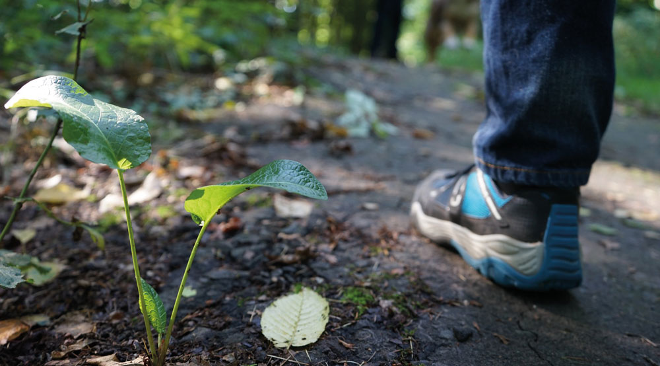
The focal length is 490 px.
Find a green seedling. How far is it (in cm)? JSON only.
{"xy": [96, 141], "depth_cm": 39.6}
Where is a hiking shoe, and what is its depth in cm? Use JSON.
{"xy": [503, 228], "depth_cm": 60.6}
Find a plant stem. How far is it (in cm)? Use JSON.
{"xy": [136, 265], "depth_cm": 43.1}
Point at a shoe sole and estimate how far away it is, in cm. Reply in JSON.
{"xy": [513, 252], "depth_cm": 59.2}
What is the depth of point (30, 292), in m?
0.567
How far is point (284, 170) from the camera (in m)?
0.422
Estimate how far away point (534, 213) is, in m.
0.583
